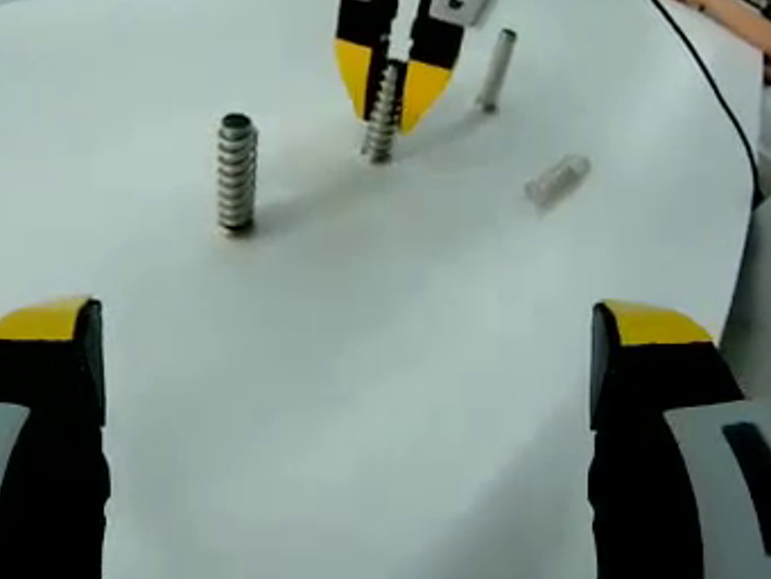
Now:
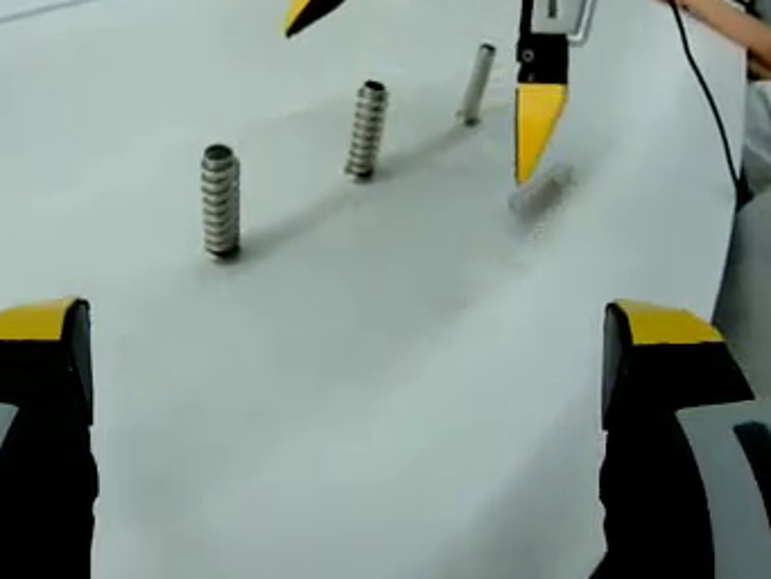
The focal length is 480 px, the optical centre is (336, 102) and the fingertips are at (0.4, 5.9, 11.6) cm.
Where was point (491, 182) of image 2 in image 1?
[507, 168]
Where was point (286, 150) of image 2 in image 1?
[303, 130]
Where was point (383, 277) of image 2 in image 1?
[397, 258]
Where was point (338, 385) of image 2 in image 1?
[348, 368]
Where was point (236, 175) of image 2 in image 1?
[253, 146]
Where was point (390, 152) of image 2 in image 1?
[407, 136]
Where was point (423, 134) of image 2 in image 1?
[441, 119]
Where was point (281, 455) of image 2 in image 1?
[288, 439]
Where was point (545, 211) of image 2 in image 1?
[560, 199]
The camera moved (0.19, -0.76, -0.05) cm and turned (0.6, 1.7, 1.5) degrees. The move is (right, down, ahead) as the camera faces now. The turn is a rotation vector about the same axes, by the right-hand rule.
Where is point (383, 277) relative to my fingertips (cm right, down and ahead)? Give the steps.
Match in image 1: (397, 258)
Lens distortion: too large to triangulate
Depth ≈ 20.7 cm
Right of the camera ≈ 2.1 cm
Down from the camera ≈ 7.9 cm
From the fingertips = (right, down, depth) − fingertips = (2.1, 7.9, 20.7) − (0.4, 5.9, 11.6) = (1.7, 2.0, 9.1) cm
Between the fingers? no
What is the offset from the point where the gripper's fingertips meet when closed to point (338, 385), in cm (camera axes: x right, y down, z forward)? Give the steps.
Match in image 1: (348, 368)
Lens distortion: too large to triangulate
Depth ≈ 15.7 cm
Right of the camera ≈ 0.0 cm
Down from the camera ≈ 10.6 cm
From the fingertips = (right, down, depth) − fingertips = (0.0, 10.6, 15.7) − (0.4, 5.9, 11.6) = (-0.4, 4.7, 4.1) cm
Between the fingers? no
